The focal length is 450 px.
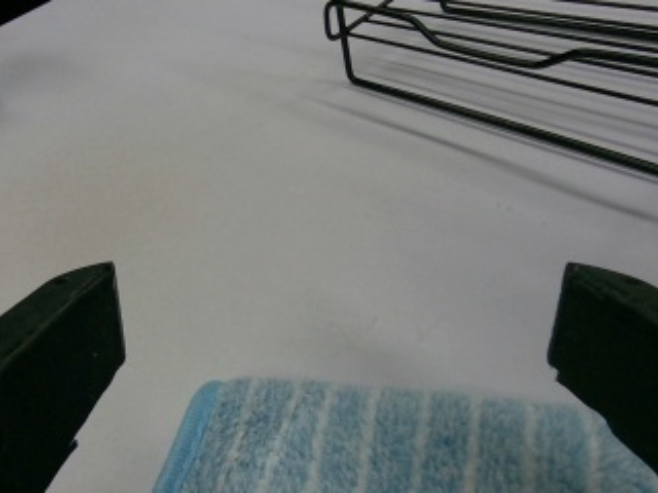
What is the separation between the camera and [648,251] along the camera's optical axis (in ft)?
0.588

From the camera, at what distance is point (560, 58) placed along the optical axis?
179 millimetres

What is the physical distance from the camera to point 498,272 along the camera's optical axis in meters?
0.183

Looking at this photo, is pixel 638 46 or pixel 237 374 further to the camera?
pixel 638 46

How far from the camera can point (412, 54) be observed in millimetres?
304

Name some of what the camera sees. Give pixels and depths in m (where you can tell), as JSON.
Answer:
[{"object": "wire rack", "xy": [537, 70]}, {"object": "cloth", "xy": [404, 436], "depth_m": 0.136}]

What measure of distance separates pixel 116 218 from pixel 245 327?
0.374ft

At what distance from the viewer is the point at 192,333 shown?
0.184 meters

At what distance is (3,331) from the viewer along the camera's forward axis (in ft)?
0.201

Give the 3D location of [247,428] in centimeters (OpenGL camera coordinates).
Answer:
(-2.6, -5.8, -14.1)

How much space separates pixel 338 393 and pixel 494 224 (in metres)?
0.102

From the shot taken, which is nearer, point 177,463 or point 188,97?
point 177,463

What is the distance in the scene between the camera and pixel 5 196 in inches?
10.78

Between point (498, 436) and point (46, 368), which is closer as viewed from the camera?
point (46, 368)

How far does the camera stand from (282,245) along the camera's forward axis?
0.209m

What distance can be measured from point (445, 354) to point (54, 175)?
0.265 m

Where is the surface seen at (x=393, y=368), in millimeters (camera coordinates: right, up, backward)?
(23, -44, -162)

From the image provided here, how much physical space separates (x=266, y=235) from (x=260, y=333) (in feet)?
0.177
